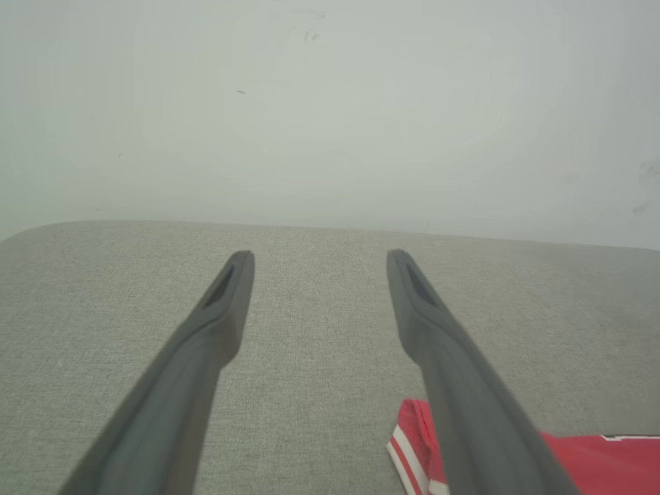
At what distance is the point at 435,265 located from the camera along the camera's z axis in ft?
1.381

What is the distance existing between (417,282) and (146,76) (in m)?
0.608

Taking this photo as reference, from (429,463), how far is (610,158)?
731 millimetres

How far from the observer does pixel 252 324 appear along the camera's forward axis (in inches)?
11.88

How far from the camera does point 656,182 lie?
67.6cm

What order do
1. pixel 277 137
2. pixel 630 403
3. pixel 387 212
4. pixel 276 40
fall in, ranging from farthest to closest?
pixel 387 212 → pixel 277 137 → pixel 276 40 → pixel 630 403

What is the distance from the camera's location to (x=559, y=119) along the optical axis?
0.601 m

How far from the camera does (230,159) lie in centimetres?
59.8

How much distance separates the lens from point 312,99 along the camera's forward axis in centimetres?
55.5

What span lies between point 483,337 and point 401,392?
0.107 m

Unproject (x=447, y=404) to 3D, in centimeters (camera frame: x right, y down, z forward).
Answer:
(2.3, 3.0, 6.6)

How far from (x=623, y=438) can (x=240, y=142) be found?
602 mm

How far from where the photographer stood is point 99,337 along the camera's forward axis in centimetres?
27.6

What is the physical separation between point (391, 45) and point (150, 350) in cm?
53.6

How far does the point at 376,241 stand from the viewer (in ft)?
1.539

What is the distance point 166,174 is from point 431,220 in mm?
515

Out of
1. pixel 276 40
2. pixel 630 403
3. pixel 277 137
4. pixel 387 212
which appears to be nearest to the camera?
pixel 630 403

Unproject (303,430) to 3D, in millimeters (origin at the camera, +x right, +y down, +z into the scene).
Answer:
(-18, 122, 227)

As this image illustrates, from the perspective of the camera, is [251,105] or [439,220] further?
[439,220]

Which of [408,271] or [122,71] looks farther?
[122,71]

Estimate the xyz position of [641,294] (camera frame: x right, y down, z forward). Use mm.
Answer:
(387, 59, 404)

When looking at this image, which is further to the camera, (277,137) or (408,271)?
(277,137)

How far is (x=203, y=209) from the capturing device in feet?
2.103
